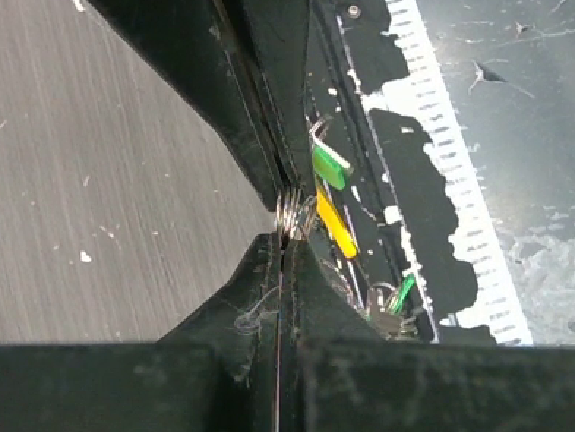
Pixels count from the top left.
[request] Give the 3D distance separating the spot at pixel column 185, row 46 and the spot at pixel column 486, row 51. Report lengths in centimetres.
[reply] Approx. 41.9 centimetres
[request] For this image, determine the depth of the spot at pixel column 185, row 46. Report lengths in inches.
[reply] Approx. 4.4 inches
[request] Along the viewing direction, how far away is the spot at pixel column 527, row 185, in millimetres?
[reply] Approx. 458 millimetres
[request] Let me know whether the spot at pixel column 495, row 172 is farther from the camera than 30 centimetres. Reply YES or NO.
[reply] YES
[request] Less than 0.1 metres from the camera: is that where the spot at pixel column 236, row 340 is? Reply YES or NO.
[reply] YES
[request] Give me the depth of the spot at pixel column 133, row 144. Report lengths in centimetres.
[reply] Approx. 48.7 centimetres
